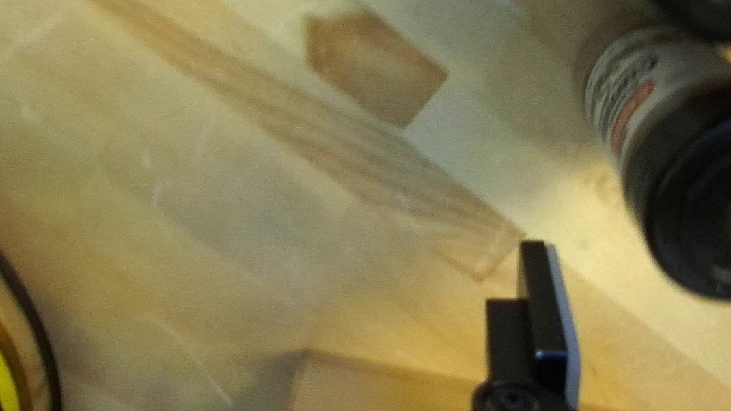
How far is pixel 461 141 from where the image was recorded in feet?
0.828

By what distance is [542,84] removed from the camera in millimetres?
240

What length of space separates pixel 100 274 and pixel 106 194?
3.5 centimetres

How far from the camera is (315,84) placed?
250 mm

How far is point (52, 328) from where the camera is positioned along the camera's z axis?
30.6cm

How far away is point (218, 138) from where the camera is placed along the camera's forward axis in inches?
10.36

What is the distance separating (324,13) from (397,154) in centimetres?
5.4

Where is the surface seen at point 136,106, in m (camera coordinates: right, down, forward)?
(-0.078, -0.034, 0.262)

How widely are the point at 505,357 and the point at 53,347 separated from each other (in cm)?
24.5

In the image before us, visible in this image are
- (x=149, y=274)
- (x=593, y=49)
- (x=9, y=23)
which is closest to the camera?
(x=593, y=49)

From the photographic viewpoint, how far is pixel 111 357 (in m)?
0.310

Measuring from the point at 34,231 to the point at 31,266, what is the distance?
0.62 inches

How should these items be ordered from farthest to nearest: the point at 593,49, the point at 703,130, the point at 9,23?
the point at 9,23, the point at 593,49, the point at 703,130

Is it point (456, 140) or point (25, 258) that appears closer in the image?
point (456, 140)

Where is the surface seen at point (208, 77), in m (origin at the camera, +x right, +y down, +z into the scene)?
(-0.052, -0.043, 0.254)

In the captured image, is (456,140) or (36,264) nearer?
(456,140)

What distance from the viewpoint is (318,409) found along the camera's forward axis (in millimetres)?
268

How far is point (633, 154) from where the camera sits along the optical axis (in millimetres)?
157

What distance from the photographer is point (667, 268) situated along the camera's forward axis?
146 mm

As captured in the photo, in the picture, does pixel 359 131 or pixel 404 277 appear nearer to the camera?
pixel 359 131

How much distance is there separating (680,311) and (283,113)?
0.560ft

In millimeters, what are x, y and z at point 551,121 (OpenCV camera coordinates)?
(65, -29, 246)

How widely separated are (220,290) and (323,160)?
0.233ft
